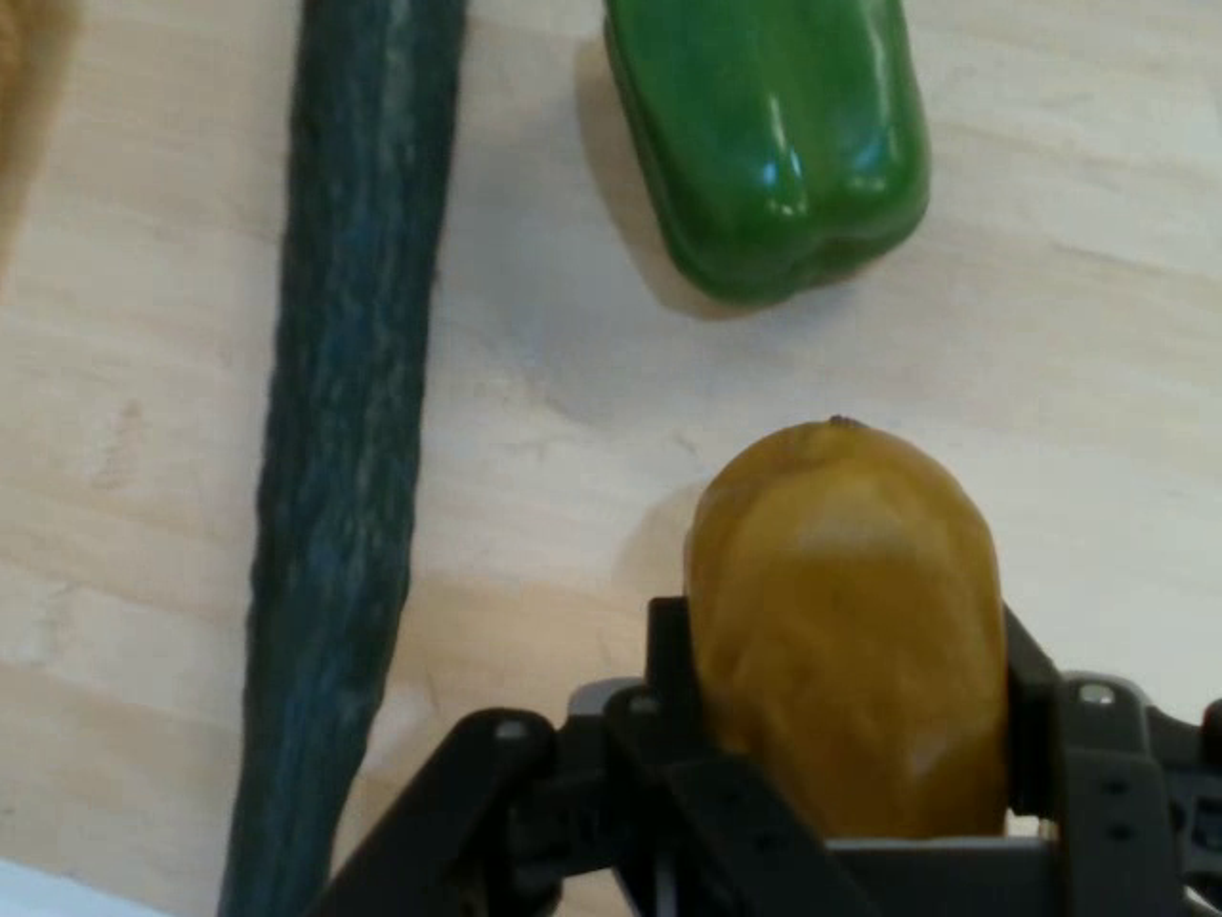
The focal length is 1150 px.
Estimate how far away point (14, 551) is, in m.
0.309
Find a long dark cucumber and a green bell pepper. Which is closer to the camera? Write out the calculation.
Long dark cucumber: at (346, 480), depth: about 27.4 cm
Green bell pepper: at (772, 136), depth: about 24.4 cm
Compare the depths: 24.4 < 27.4
Closer: green bell pepper
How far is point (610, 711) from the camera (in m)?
0.139
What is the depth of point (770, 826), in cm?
10.5
